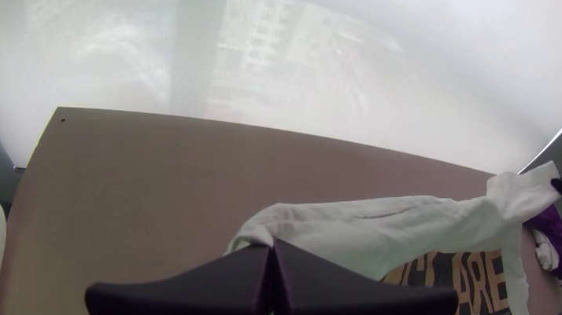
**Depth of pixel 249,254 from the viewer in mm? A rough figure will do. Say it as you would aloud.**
eighty-one millimetres

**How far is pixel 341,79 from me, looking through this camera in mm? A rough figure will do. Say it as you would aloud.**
five hundred nine millimetres

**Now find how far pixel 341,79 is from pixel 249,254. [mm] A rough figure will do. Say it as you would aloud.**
four hundred eighty-three millimetres

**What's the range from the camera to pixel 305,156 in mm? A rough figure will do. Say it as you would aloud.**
three hundred sixty-one millimetres

